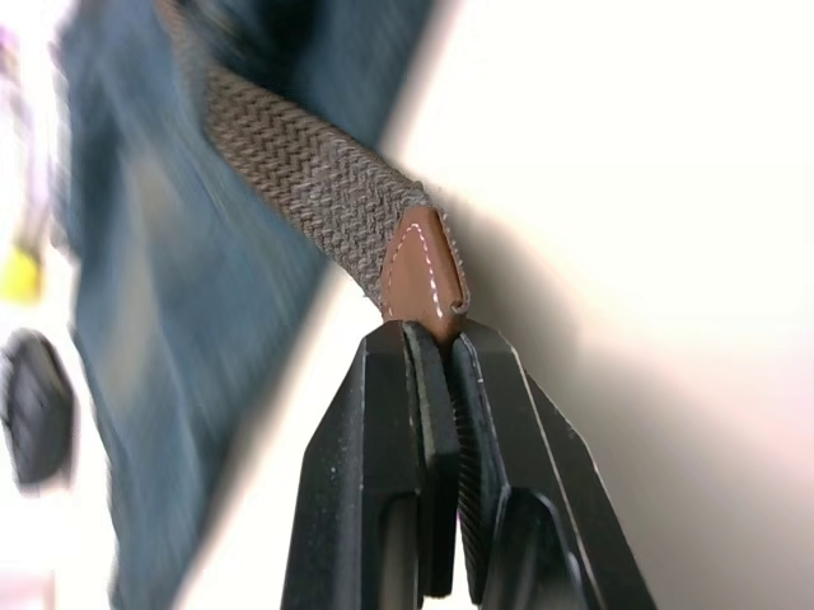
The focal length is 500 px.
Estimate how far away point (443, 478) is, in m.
0.061
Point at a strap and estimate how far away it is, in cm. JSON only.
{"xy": [372, 219], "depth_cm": 11.7}
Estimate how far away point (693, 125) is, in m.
0.082
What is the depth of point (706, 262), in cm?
8.0
